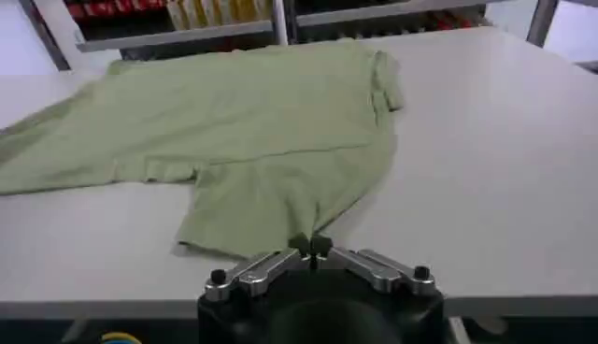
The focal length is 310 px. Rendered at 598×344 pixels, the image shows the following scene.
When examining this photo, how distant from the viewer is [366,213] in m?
0.255

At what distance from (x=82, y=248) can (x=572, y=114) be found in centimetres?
50.7

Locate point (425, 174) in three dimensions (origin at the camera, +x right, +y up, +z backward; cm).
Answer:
(11.4, 0.3, -28.6)

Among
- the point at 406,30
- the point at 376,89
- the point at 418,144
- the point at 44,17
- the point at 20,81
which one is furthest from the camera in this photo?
the point at 44,17

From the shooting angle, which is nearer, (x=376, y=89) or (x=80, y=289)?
(x=80, y=289)

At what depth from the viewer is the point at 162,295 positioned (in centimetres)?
21.3

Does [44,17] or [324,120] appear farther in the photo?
[44,17]

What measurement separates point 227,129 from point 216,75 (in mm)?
231

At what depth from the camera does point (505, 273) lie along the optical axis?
0.198m

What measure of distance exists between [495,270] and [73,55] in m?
2.594

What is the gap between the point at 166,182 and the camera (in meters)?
0.321

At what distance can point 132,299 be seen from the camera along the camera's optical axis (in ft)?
0.699

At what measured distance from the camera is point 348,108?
40.8 centimetres

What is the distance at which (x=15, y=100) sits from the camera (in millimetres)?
599

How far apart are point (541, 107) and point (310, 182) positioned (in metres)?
0.293

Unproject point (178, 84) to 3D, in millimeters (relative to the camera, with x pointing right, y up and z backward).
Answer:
(-225, 170, -560)

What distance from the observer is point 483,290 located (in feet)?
0.626

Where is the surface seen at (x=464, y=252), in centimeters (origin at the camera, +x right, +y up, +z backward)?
(11.3, -5.2, -21.4)

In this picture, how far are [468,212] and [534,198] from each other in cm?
5.6

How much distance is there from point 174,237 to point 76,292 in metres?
0.075

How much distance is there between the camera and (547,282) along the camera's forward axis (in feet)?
0.623

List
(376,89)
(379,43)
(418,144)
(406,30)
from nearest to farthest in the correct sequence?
(418,144) → (376,89) → (379,43) → (406,30)

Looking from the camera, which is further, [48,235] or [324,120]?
[324,120]
